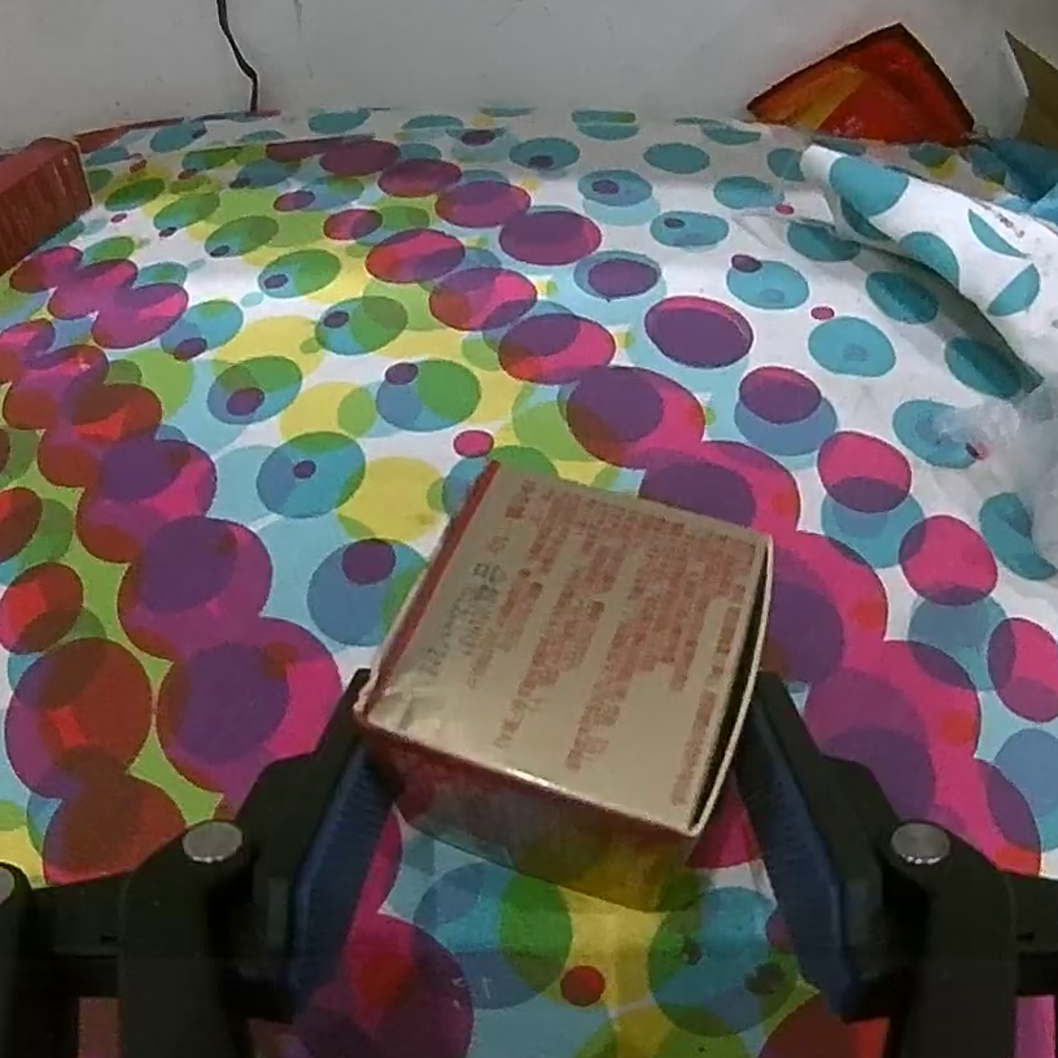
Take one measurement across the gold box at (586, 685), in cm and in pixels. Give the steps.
Real span ~ 4.3 cm
Edge pixels: (397, 626), (736, 732)
Span in pixels = sqrt((736 - 397)**2 + (732 - 626)**2) = 355 px
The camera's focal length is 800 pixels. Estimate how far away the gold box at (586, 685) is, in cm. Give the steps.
Distance = focal length * real span / span in pixels = 800 * 4.3 / 355 = 9.7 cm
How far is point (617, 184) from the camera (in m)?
0.253
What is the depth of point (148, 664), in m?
0.136
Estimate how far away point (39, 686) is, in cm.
13.0
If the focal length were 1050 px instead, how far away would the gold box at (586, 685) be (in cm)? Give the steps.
Distance = focal length * real span / span in pixels = 1050 * 4.3 / 355 = 12.7 cm
